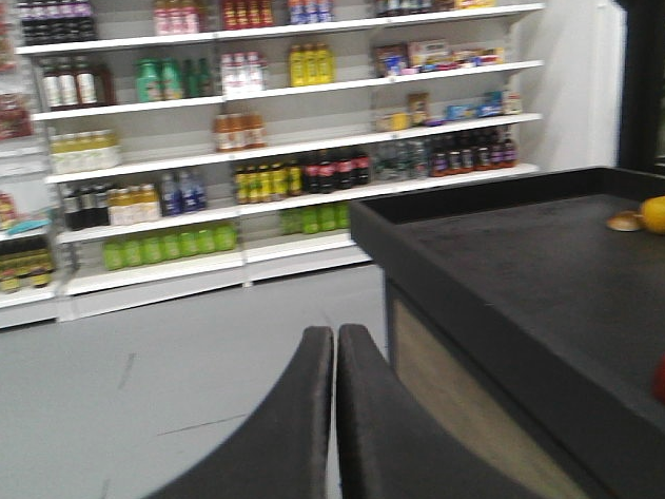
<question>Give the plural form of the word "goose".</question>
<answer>Geese</answer>
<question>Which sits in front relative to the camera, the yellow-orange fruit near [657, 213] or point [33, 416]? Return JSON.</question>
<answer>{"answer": "yellow-orange fruit near [657, 213]"}</answer>
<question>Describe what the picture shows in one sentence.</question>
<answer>A dark gripper points into a store-like room with white shelves of colourful bottles and packages along the back and a black-topped display on the right.</answer>
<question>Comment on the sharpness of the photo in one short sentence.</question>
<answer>The image is somewhat soft and low in resolution, so the labels can't be read.</answer>
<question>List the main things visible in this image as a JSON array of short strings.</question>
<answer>["white shelves", "bottles", "packaged goods", "black display table", "yellow-orange round object", "red object", "grey floor", "dark gripper"]</answer>
